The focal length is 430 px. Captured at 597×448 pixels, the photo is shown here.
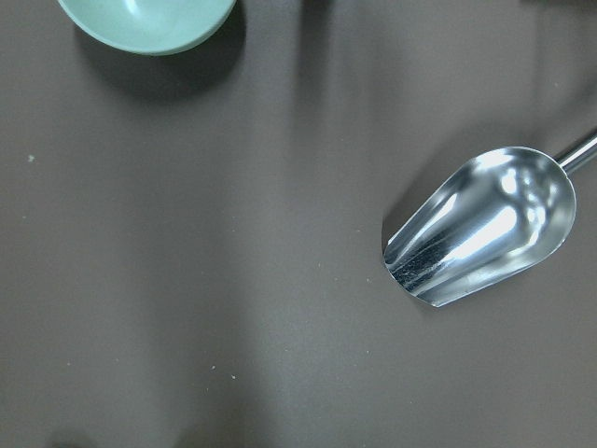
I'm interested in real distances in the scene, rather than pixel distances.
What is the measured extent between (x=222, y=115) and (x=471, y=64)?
0.210m

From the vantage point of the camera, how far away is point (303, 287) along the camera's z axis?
0.371 meters

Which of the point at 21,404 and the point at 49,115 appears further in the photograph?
the point at 21,404

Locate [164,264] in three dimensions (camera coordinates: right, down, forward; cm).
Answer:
(-11.4, 3.6, 36.5)

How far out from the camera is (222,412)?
38.0 centimetres

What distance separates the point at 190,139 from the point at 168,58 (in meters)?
0.067

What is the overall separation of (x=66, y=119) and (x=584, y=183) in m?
0.437

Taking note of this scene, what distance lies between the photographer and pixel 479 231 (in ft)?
1.140

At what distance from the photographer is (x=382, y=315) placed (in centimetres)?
37.6

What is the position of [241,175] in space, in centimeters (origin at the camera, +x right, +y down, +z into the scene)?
(-4.9, -4.0, 36.0)

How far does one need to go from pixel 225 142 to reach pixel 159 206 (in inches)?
3.04

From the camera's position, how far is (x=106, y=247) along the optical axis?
362 millimetres

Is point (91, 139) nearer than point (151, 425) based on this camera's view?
Yes

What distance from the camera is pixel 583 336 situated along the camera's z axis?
383 mm

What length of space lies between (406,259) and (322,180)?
0.316 feet

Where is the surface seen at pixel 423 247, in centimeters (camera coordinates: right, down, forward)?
(10.2, 2.1, 35.4)

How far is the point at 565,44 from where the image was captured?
35.7cm

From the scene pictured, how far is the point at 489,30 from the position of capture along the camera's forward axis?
1.163ft

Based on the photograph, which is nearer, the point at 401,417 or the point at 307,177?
the point at 307,177

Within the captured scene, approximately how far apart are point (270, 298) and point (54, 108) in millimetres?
235

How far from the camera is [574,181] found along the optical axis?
0.368 meters
